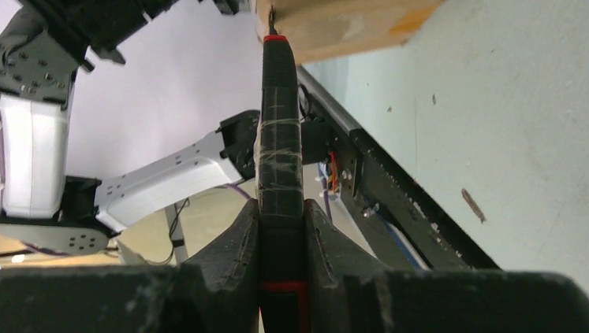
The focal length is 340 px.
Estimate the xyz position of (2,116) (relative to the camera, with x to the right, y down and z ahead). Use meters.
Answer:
(-0.278, -0.047, 0.311)

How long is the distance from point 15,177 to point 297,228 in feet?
1.29

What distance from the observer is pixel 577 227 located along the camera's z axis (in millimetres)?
178

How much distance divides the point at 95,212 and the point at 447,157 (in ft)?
1.38

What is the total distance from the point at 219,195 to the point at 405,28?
0.70 m

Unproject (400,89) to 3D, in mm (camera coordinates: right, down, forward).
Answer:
(96, -70, 309)

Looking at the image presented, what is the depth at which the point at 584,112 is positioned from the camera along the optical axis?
6.46 inches

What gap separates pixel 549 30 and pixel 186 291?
0.21 m

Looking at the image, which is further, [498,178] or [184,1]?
[184,1]

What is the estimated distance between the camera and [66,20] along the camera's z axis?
0.28m

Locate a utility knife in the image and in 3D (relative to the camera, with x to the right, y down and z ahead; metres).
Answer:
(279, 132), at (-0.006, -0.014, 0.138)

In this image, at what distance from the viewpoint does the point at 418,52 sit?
274 mm

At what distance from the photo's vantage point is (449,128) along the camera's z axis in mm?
256

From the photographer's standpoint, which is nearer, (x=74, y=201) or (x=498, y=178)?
(x=498, y=178)

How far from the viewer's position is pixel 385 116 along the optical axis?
0.34 metres

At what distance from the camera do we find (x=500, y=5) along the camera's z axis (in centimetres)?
19.6

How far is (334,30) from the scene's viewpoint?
22.7 cm

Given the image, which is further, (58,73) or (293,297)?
(58,73)
